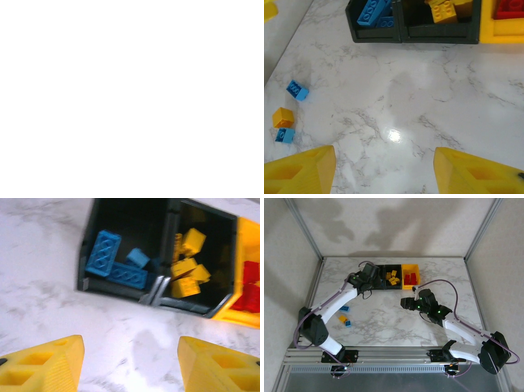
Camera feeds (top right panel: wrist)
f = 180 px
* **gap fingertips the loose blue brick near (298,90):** 39.1 centimetres
